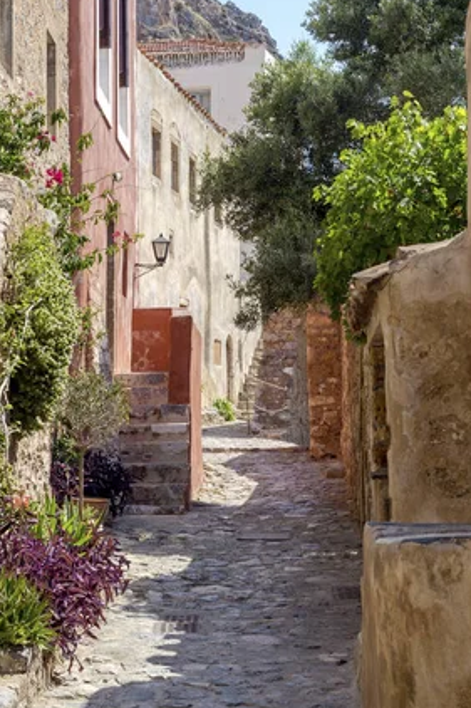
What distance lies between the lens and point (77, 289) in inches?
575

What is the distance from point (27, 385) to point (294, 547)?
171 inches

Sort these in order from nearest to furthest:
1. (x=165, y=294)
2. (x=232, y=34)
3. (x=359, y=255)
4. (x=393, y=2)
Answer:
(x=359, y=255)
(x=393, y=2)
(x=165, y=294)
(x=232, y=34)

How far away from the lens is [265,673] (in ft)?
24.8

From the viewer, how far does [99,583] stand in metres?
8.11

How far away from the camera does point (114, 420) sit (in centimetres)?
1170

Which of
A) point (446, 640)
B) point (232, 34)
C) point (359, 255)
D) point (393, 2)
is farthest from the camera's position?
point (232, 34)

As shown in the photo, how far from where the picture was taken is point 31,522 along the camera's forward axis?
7831mm

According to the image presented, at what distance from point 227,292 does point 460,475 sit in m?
24.8

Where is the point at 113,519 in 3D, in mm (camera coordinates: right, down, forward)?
(-1216, 1640, 13234)

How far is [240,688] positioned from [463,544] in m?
2.74

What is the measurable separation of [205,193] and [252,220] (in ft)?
2.68

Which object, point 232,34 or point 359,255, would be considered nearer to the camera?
point 359,255

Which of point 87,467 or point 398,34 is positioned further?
point 398,34

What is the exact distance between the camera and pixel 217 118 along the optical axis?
3614 cm

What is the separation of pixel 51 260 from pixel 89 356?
6.03m

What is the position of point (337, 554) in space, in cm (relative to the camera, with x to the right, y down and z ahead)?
(89, 174, 1158)

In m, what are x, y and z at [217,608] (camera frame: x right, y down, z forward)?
(-0.13, 1.79, 9.43)

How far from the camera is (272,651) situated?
26.5 feet

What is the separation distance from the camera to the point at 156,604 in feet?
31.0

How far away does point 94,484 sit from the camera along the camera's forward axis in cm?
1282

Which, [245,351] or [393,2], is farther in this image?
[245,351]

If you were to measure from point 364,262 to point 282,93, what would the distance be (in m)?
8.78
